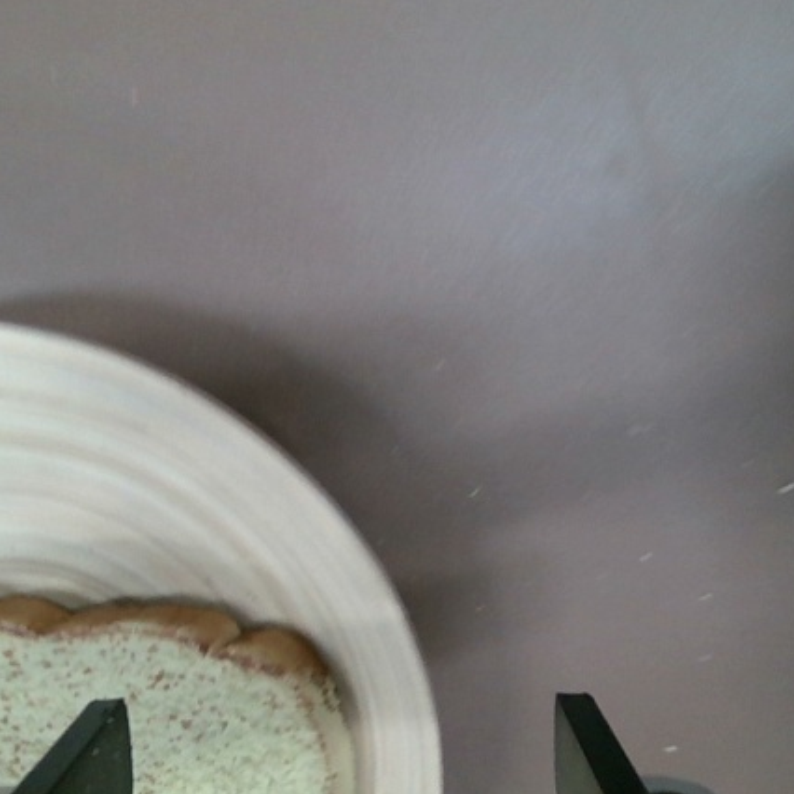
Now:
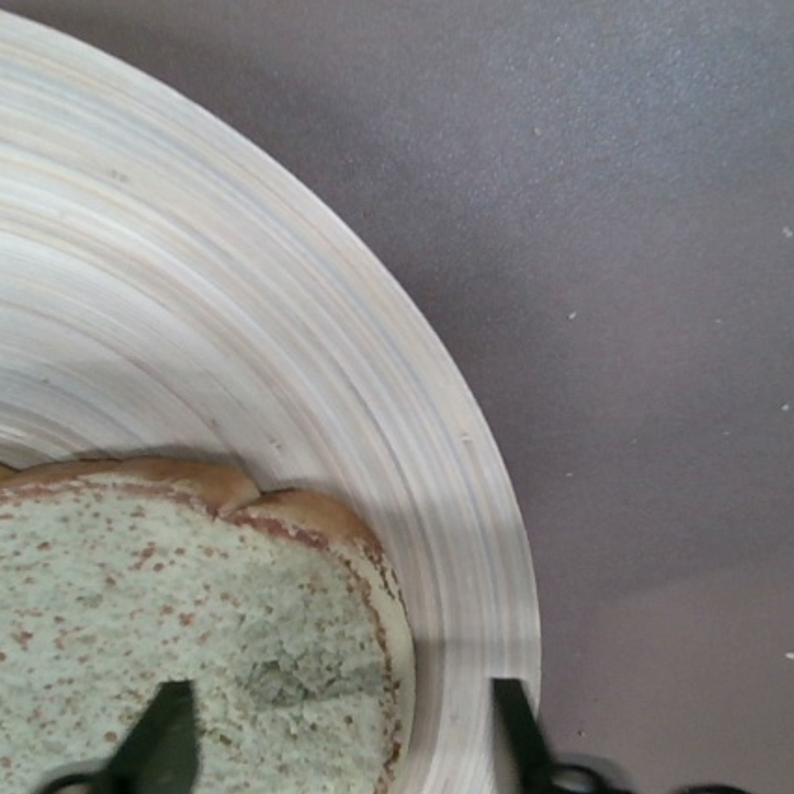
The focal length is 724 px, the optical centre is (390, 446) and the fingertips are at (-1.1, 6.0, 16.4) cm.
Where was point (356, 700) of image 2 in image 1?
[306, 785]
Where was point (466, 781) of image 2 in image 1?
out of view
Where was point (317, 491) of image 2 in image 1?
[280, 628]
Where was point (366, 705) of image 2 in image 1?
[313, 789]
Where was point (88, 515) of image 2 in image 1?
[118, 650]
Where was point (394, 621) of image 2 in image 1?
[332, 728]
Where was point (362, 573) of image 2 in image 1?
[307, 694]
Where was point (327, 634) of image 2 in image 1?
[284, 737]
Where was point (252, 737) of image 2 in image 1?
out of view
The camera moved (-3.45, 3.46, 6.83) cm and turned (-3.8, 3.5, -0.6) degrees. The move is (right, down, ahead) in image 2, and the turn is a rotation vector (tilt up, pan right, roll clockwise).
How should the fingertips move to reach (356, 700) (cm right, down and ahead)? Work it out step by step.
Same point in image 1: (306, 785)
Lens distortion: small
Without the rotation = (306, 785) rotated by (3.8, -3.5, 0.6) degrees = (261, 730)
Parallax in x = 261 - 356 = -95 px
Pixels from centre = 261 - 390 = -129 px
Depth = (focal length * move right - pixels from centre * move ahead) / parallax = (724 * (-3.45) - (-129) * 6.83) / (-95) = (-2497.8 - (-881.07)) / (-95) = -1616.73 / (-95) = 17.0 cm
Right of the camera = (x - centre x) * depth / focal length = (356 - 390) * 17.0 / 724 = -0.8 cm
Down from the camera = (y - centre y) * depth / focal length = (700 - 446) * 17.0 / 724 = 6.0 cm
Offset = (right, down, depth) - fingertips = (-0.8, 6.0, 17.0) - (-1.1, 6.0, 16.4) = (0.3, 0.0, 0.6) cm
Between the fingers? maybe
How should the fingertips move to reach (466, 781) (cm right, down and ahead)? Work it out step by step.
Same point in image 1: out of view, so can't triangulate
Estimated depth ≈ 18.3 cm
Right of the camera ≈ 2.0 cm
Down from the camera ≈ 8.6 cm
Offset = (right, down, depth) - fingertips = (2.0, 8.6, 18.3) - (-1.1, 6.0, 16.4) = (3.1, 2.6, 1.9) cm
Between the fingers? no
